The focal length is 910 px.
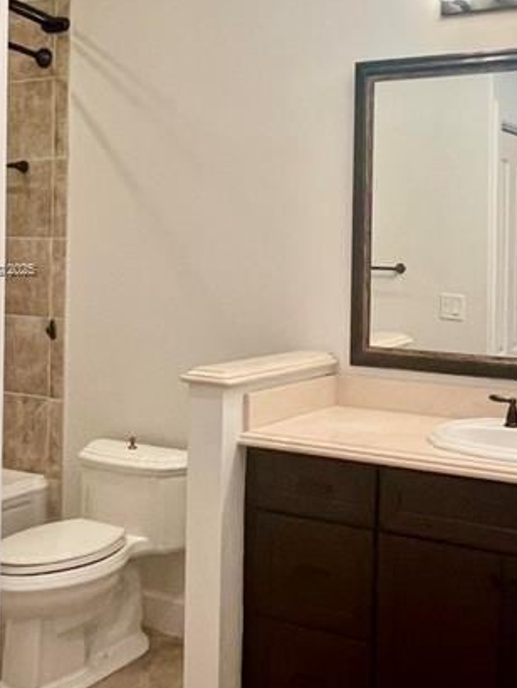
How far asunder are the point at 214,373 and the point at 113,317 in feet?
3.51

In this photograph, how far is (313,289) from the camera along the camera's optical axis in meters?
2.96

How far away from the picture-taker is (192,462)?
252 centimetres

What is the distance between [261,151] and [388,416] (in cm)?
99

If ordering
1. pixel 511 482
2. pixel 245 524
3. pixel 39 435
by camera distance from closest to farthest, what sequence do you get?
1. pixel 511 482
2. pixel 245 524
3. pixel 39 435

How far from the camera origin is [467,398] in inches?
106

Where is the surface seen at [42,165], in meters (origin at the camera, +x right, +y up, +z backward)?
(-0.83, 0.69, -3.53)

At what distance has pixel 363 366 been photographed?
9.43 feet

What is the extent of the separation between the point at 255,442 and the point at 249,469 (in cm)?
9

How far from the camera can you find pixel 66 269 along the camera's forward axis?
351 cm

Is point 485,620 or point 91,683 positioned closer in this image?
point 485,620

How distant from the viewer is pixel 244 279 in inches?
122

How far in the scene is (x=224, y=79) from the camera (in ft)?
10.1

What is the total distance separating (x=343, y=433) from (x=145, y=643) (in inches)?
49.8

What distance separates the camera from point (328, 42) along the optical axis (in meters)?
2.85

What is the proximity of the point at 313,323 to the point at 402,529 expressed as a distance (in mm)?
883

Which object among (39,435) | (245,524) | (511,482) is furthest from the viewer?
(39,435)

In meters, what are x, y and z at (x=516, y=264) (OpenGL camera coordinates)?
(0.76, 0.23, -2.62)

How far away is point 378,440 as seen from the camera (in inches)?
95.0

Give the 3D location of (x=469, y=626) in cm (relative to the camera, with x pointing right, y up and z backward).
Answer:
(51, -68, -221)

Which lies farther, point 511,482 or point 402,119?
point 402,119

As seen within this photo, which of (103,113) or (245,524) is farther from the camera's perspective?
(103,113)

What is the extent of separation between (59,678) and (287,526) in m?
1.00
